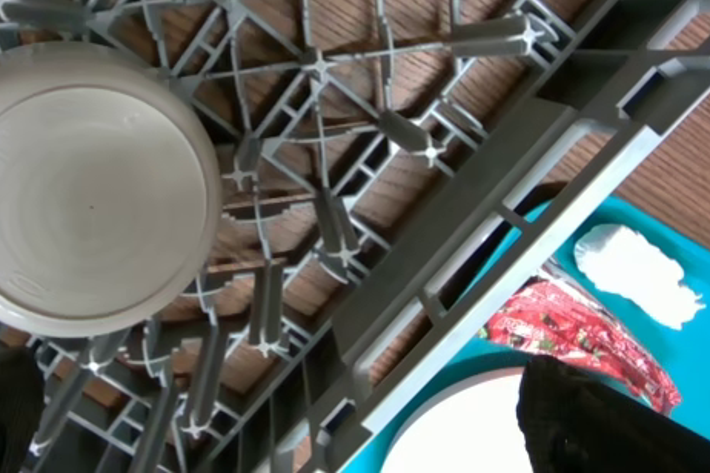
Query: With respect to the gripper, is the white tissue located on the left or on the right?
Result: That's right.
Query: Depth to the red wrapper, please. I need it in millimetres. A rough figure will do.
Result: 296 millimetres.
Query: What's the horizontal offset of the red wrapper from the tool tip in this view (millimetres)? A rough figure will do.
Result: From here, 161 millimetres to the right.
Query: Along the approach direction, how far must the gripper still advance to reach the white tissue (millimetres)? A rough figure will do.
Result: 155 millimetres.
